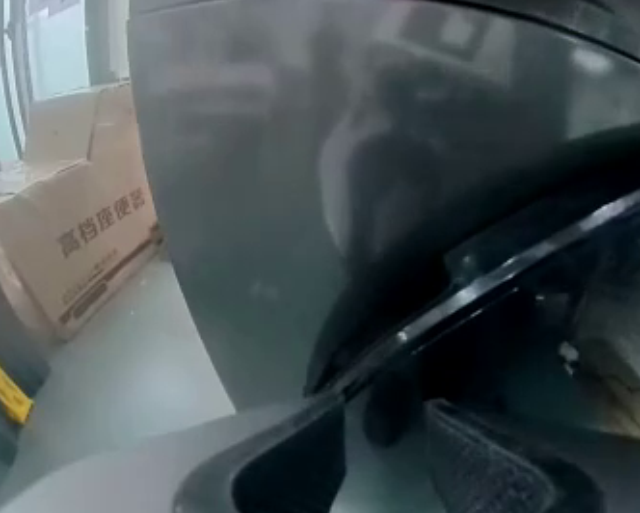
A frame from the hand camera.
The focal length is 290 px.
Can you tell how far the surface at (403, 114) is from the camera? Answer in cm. about 8.0 cm
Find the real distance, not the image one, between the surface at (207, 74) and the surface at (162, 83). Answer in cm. about 2.0 cm
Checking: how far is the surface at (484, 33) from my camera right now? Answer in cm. about 6.1 cm
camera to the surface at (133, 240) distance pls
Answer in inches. about 43.7 in
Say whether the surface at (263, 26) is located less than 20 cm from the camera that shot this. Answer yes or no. yes
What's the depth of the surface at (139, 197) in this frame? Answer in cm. about 110.7 cm
